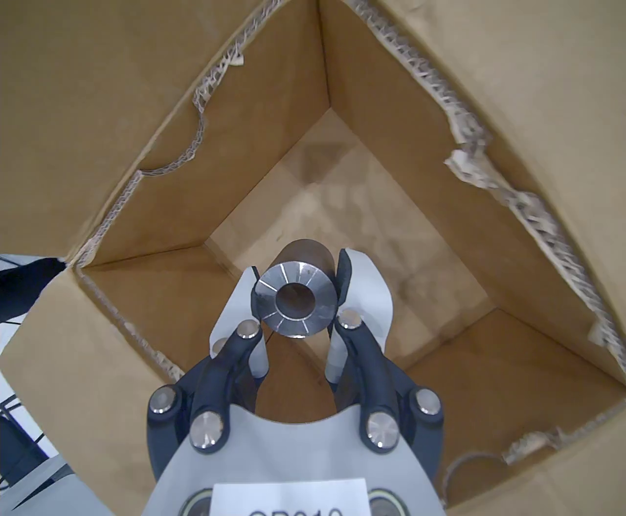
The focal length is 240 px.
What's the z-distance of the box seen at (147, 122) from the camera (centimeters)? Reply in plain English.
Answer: The box seen at (147, 122) has a depth from the camera of 12.0 cm.
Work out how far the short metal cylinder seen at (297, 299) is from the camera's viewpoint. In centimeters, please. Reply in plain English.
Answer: Measured from the camera, the short metal cylinder seen at (297, 299) is 11.1 cm away.
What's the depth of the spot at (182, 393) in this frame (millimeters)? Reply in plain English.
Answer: From the viewpoint of this photo, the spot at (182, 393) is 71 mm away.
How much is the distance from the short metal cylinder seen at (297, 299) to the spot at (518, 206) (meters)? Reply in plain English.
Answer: From the short metal cylinder seen at (297, 299) to the spot at (518, 206) it is 0.119 m.
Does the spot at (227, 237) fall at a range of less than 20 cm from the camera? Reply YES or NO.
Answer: NO
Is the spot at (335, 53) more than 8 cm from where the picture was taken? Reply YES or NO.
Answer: YES
